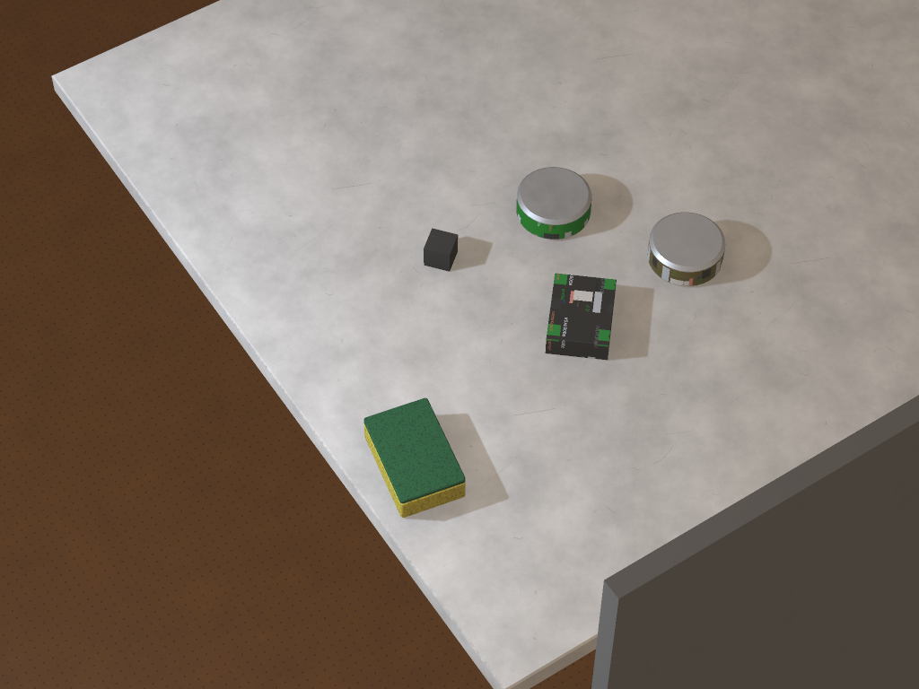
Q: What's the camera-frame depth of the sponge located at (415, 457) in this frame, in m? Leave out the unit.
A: 2.22
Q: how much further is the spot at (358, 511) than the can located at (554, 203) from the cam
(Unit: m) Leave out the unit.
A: 0.75
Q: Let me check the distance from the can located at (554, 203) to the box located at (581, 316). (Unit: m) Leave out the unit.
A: 0.16
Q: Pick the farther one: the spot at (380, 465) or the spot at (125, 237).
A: spot at (125, 237)
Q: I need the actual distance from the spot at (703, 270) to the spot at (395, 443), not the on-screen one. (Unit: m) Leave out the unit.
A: 0.41
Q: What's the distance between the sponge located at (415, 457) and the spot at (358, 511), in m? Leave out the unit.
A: 0.96
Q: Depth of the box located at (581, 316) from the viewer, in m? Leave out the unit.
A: 2.34
